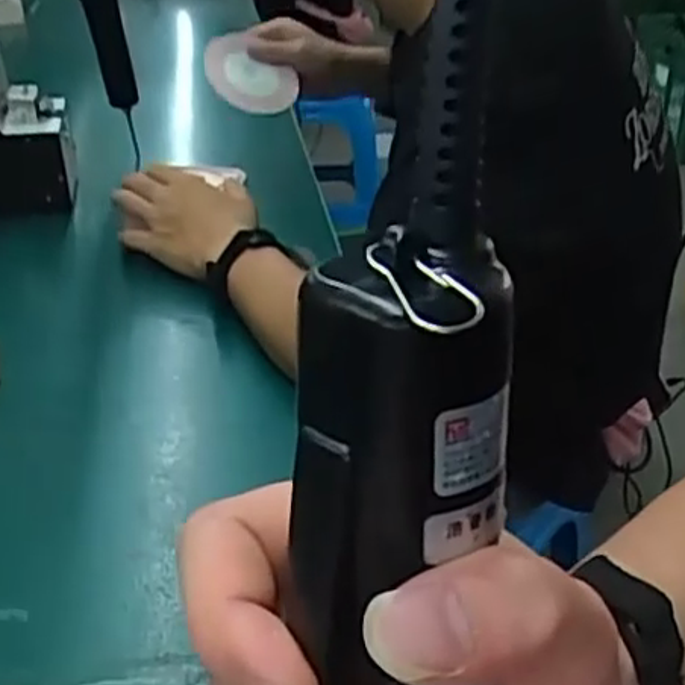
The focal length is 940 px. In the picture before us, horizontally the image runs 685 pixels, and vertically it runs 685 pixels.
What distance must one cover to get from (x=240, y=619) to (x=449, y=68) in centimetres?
10.4

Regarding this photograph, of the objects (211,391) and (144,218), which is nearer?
(211,391)

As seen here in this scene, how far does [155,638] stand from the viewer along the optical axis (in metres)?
0.480

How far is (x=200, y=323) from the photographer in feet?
2.555

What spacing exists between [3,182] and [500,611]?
3.018ft

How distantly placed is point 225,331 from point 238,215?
0.419 feet

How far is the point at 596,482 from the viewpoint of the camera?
100.3 centimetres

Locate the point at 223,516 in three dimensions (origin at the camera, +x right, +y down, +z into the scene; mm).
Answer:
(-24, 36, 190)

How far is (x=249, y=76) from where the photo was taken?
3.453ft

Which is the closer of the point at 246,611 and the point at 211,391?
the point at 246,611

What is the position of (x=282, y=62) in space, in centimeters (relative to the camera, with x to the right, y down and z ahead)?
(-6.2, -29.4, 105.6)

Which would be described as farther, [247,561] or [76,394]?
[76,394]

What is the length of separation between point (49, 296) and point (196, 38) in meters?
0.684

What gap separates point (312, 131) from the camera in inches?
112.87

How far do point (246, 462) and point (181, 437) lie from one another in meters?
0.052

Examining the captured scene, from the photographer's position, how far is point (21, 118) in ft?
3.207

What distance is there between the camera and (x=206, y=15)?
99.19 inches

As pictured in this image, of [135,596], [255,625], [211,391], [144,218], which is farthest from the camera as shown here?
[144,218]

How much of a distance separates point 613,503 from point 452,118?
0.932 meters

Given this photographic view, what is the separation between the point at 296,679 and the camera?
0.551ft

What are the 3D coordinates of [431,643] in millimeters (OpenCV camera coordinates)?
(15, 51, 152)

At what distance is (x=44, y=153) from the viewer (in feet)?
3.210

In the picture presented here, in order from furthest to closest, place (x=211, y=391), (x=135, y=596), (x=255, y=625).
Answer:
(x=211, y=391) → (x=135, y=596) → (x=255, y=625)
